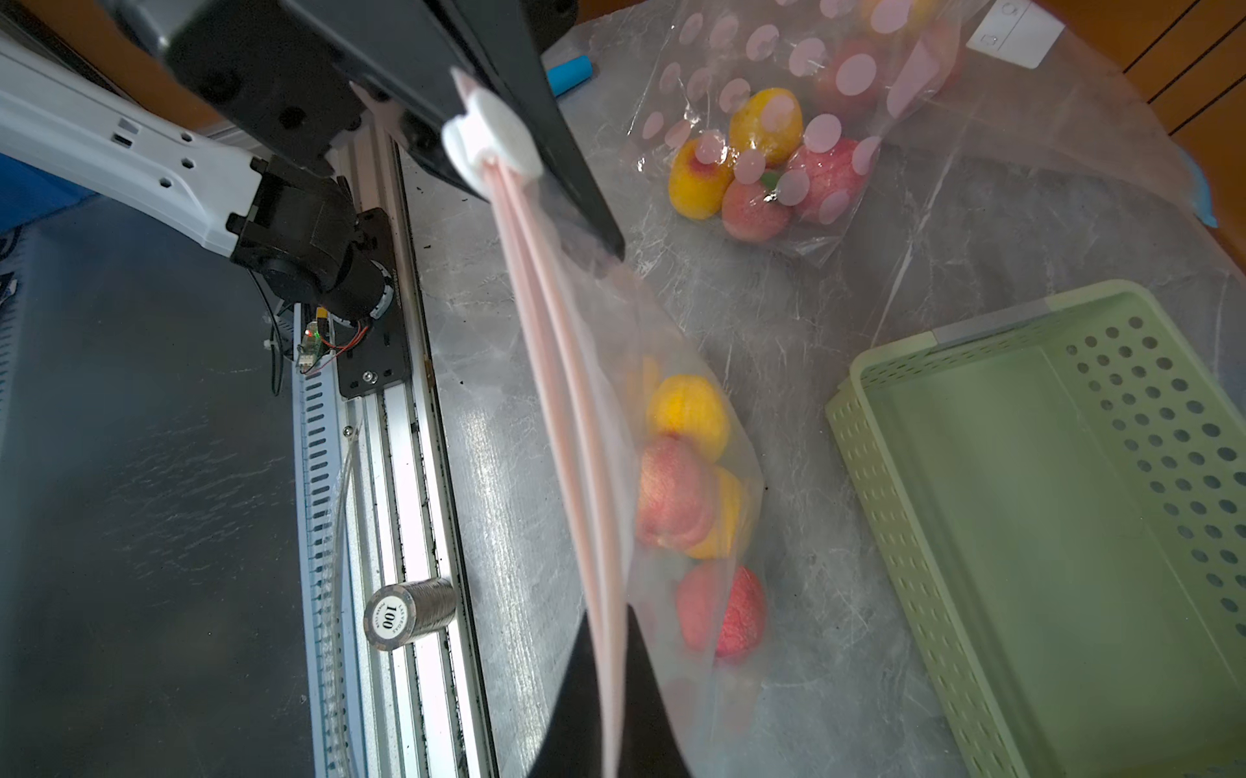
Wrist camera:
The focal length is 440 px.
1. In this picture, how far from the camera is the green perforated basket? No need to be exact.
about 0.35 metres
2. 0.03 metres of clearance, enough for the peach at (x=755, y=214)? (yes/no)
no
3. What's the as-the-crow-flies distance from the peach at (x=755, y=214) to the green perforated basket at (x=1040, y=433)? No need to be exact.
about 0.28 metres
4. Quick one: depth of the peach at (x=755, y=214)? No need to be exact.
about 0.38 metres
